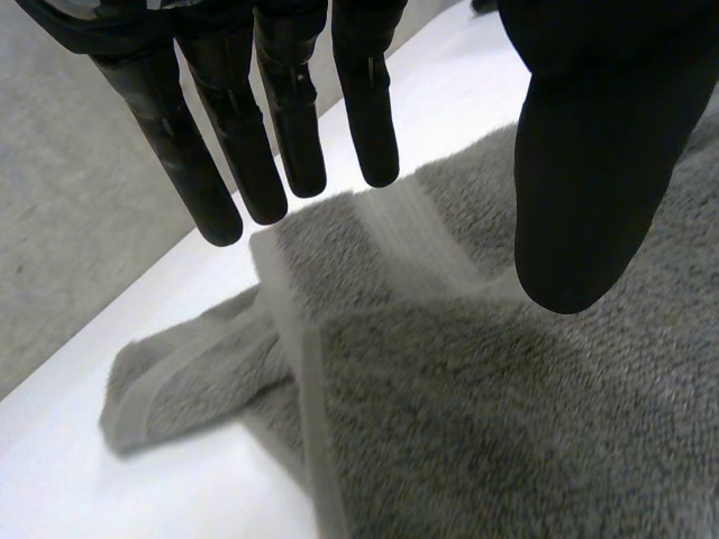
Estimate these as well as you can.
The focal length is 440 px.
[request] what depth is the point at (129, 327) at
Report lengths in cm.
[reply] ~46.8 cm
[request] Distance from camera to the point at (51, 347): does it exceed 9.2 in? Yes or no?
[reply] yes
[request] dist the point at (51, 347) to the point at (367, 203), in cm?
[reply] ~46.3 cm
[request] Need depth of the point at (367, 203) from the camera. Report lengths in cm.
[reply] ~36.6 cm
